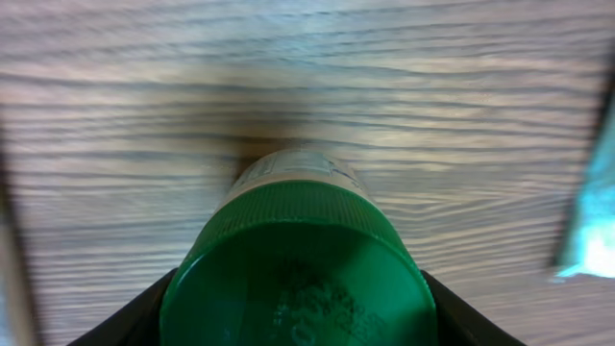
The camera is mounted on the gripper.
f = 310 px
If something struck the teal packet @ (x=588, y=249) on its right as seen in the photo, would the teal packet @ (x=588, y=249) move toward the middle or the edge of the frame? The middle.
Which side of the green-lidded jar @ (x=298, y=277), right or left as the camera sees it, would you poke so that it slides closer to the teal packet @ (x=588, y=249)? Left.
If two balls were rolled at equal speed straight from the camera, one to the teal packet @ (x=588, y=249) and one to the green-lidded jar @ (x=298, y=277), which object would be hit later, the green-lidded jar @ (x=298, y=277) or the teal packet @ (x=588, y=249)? The teal packet.
